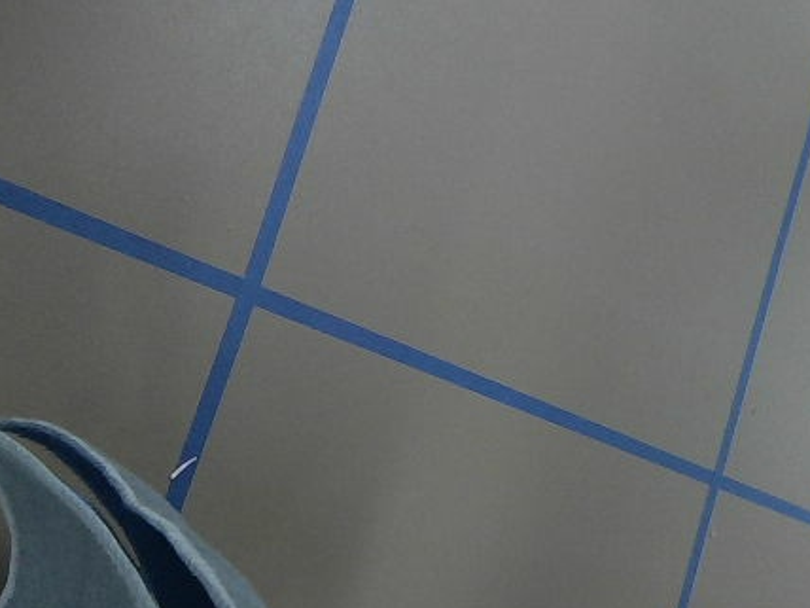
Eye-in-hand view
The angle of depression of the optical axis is 54°.
